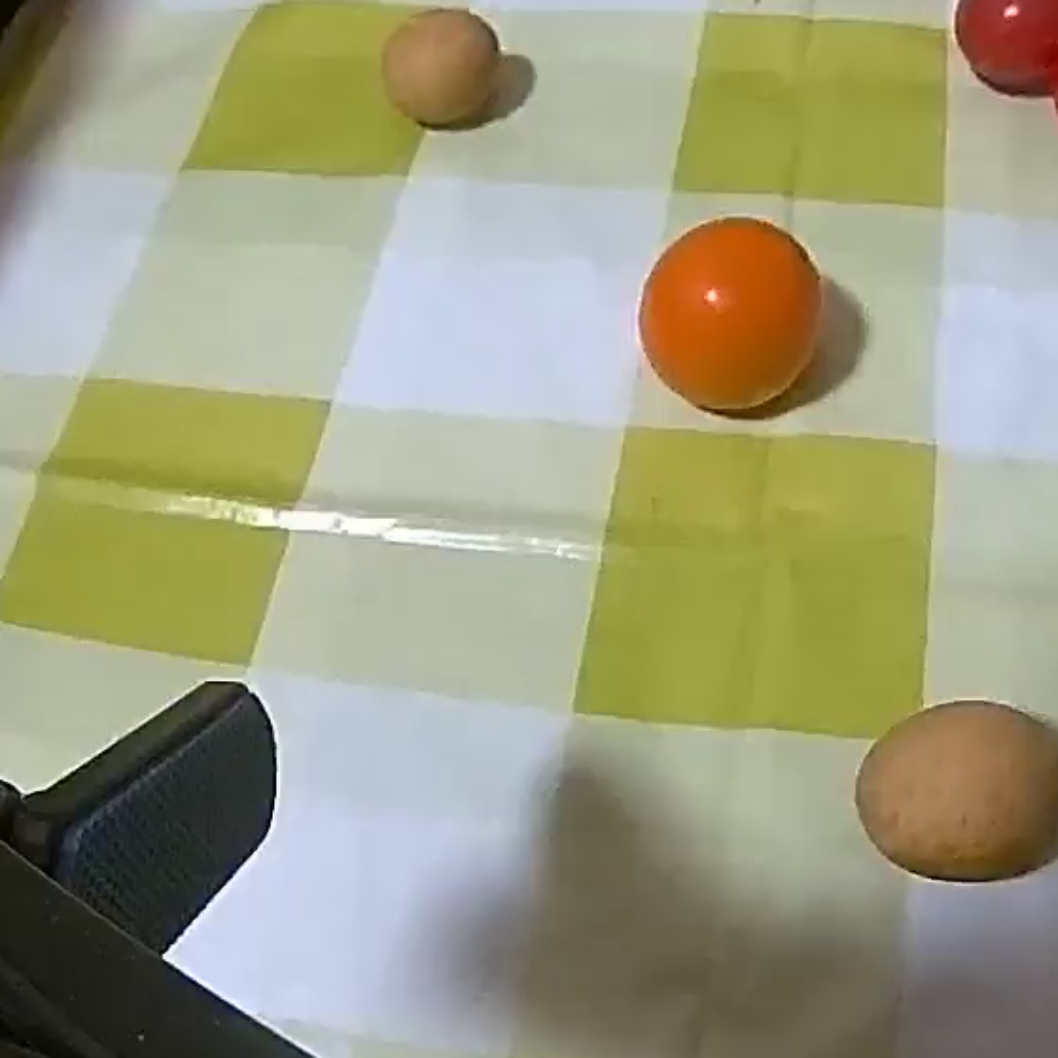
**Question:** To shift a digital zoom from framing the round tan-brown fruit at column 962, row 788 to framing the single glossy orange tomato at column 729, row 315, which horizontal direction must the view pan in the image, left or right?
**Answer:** left

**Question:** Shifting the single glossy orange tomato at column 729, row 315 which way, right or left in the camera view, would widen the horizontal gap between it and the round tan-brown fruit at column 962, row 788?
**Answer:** left

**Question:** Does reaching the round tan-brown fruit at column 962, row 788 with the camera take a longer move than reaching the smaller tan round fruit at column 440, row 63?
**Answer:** no

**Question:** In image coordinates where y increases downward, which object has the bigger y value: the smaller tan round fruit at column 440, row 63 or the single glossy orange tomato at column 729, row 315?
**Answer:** the single glossy orange tomato

